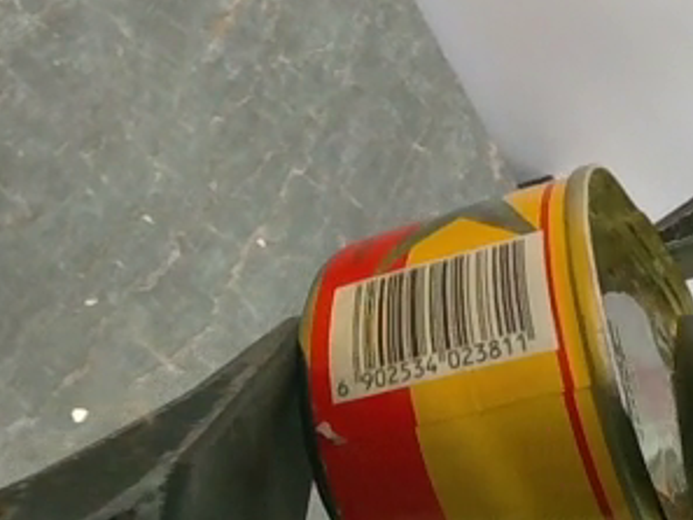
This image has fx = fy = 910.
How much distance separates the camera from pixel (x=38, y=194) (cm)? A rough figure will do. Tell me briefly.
The distance between the lens and pixel (x=38, y=194) is 47cm.

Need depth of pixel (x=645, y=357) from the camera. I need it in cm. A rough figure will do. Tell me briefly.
From the lens, pixel (x=645, y=357) is about 15cm away.

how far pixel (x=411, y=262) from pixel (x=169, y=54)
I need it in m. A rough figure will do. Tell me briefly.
Pixel (x=411, y=262) and pixel (x=169, y=54) sit about 0.46m from each other.

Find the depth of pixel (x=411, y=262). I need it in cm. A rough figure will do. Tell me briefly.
The range from the camera to pixel (x=411, y=262) is 13cm.

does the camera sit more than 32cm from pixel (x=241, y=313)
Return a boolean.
True

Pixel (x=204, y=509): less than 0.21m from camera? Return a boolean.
True

